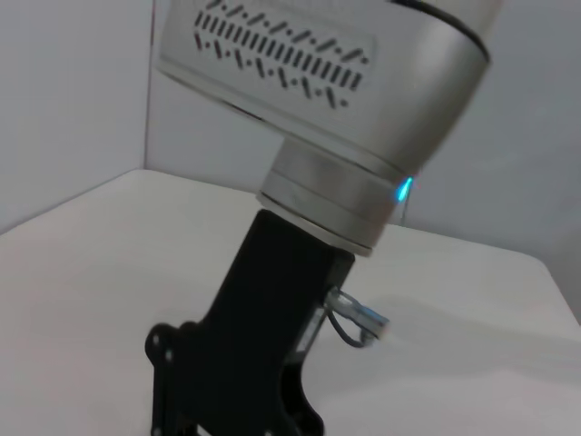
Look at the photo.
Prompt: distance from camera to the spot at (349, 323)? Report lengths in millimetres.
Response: 513 millimetres.

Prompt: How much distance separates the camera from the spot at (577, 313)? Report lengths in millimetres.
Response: Somewhere near 756 millimetres.

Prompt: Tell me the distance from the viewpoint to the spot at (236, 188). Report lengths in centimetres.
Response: It's about 82.0 centimetres away.

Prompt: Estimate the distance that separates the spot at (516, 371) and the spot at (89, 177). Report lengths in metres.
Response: Looks like 0.530 metres.

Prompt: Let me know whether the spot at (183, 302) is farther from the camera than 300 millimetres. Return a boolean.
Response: true

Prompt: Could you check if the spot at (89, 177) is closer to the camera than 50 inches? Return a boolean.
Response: true

